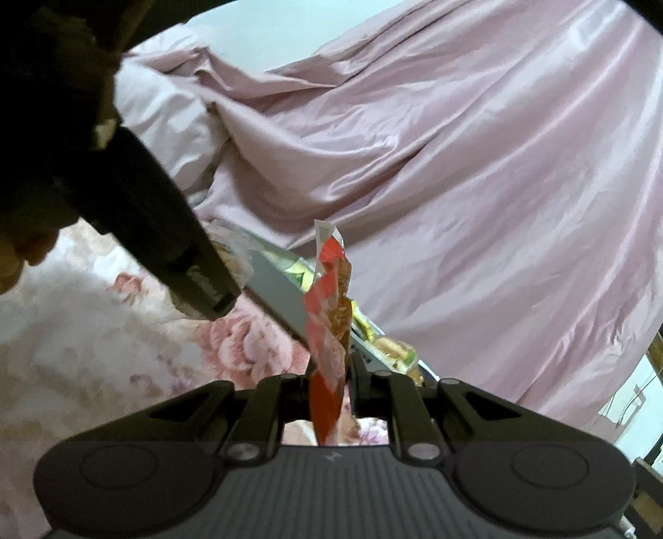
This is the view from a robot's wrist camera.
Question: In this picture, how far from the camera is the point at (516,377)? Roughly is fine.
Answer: Roughly 57 cm from the viewpoint.

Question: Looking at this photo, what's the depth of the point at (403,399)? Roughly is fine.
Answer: Around 8 cm.

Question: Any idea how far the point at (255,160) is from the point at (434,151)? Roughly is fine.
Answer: It's about 30 cm.

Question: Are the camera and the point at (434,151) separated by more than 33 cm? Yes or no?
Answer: yes

